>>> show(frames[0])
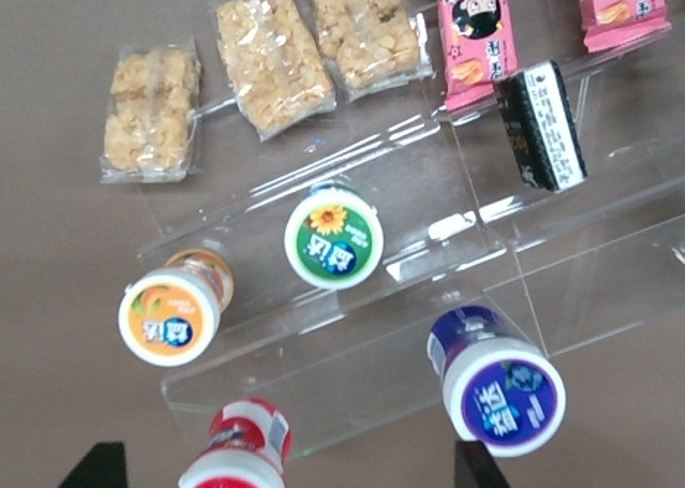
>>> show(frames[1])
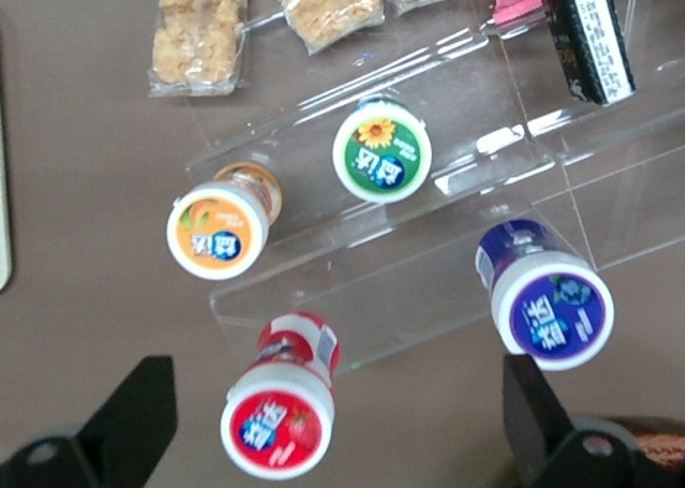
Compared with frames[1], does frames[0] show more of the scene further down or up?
up
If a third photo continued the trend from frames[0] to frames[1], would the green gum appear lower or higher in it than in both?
higher
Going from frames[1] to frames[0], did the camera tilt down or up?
up
